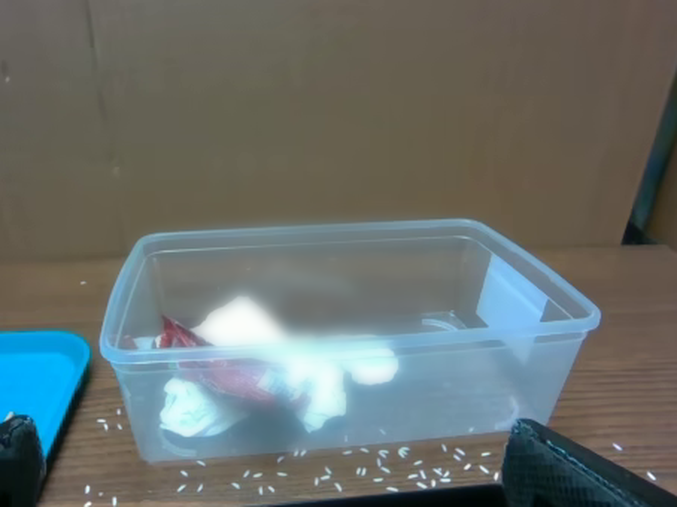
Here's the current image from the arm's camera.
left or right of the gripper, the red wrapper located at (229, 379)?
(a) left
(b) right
a
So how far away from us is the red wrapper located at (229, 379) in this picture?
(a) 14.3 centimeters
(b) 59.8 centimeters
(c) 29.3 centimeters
c
